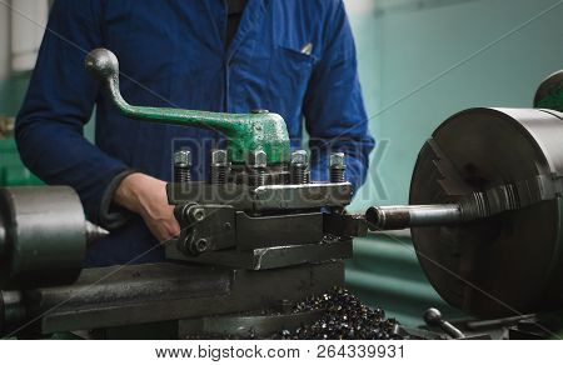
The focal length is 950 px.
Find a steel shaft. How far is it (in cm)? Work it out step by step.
Pixel: (412, 215)
Endpoints: (365, 218), (461, 213)
Span in the image = sqrt((461 - 365)**2 + (218 - 213)**2) = 96 px
Physical span ~ 11.5 cm
Distance from the camera = focal length * physical span / span in the image = 950 * 11.5 / 96 = 113.8 cm
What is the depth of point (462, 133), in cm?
122.8
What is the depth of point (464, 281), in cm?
122.2
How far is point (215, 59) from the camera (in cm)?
158.3
